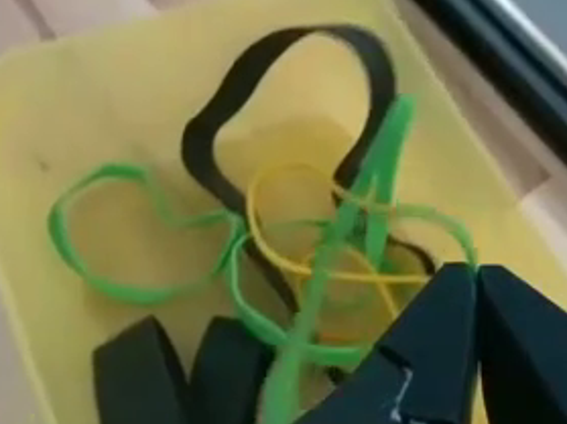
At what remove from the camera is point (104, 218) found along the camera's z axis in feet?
0.791

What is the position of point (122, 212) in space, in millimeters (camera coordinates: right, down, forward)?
(-53, 0, 241)

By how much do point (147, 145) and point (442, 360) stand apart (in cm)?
18.6

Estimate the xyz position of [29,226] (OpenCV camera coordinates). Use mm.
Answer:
(-75, 4, 223)

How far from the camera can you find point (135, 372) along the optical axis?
0.203 meters

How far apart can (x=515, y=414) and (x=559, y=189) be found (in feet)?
0.629

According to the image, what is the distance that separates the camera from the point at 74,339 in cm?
22.9

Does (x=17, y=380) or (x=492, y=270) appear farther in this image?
(x=17, y=380)

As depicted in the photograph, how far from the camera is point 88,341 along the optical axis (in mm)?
228

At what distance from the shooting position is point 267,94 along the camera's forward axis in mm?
243

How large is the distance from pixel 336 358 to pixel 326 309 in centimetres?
2.0

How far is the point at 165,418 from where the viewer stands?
0.192 meters

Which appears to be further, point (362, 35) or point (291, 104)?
point (291, 104)

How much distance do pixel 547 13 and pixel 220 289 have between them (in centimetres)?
147.7

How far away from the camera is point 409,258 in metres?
0.215

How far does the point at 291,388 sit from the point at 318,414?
144mm

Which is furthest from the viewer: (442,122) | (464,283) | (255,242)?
(255,242)

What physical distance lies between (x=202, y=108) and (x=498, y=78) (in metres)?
0.122

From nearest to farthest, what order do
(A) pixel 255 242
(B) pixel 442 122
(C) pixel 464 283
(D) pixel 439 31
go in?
(C) pixel 464 283 → (B) pixel 442 122 → (A) pixel 255 242 → (D) pixel 439 31

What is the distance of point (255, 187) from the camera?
23.5cm

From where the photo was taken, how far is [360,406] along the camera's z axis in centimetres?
6.3

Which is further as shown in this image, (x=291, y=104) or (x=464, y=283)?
(x=291, y=104)

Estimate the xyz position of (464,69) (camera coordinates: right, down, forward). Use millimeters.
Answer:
(77, -61, 273)
